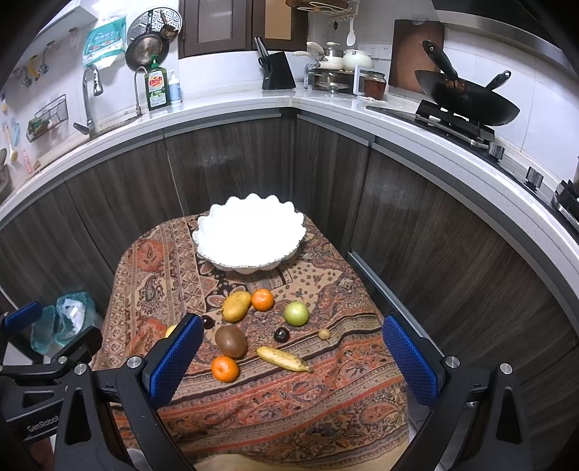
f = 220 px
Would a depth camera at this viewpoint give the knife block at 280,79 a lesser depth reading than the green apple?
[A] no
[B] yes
A
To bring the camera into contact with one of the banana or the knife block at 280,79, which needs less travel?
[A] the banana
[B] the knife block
A
